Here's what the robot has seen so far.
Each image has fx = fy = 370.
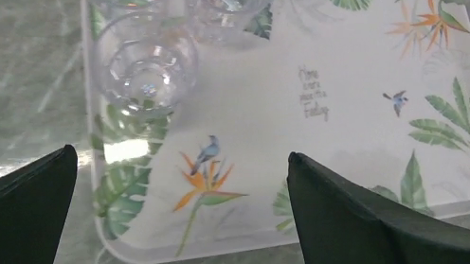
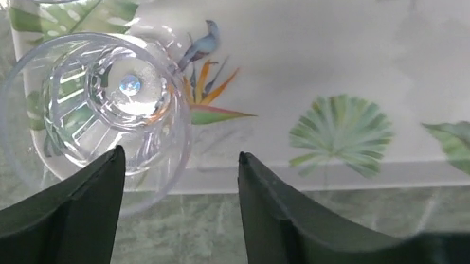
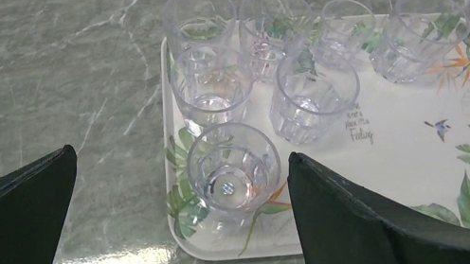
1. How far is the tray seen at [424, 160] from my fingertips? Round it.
39cm
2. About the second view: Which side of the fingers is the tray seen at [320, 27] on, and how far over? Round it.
8cm right
